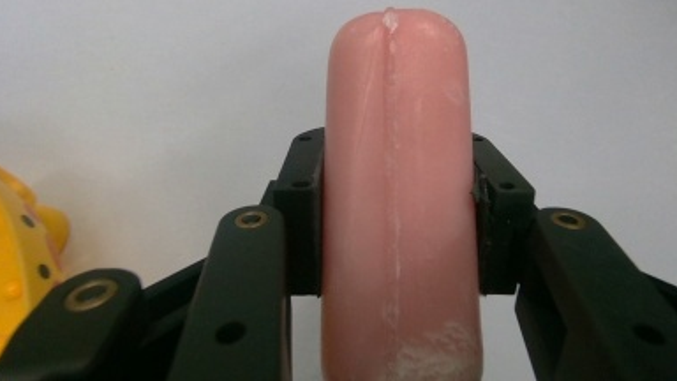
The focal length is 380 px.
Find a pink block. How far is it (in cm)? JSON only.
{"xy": [401, 304], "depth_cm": 7.4}
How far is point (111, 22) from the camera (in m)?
0.232
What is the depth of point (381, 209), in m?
0.078
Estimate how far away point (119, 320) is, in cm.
5.4
